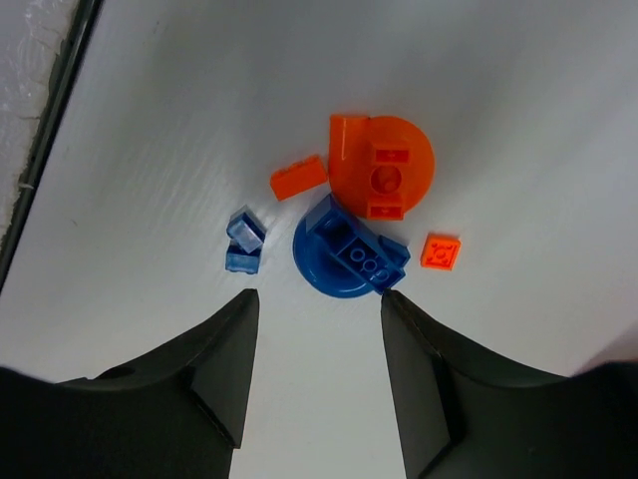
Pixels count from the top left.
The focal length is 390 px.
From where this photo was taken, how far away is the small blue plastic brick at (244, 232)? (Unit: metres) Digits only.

0.181

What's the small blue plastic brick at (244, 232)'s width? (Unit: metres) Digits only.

0.013

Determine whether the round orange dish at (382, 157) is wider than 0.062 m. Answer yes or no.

no

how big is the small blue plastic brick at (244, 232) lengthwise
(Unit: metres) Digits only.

0.018

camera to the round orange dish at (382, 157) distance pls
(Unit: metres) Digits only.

0.157

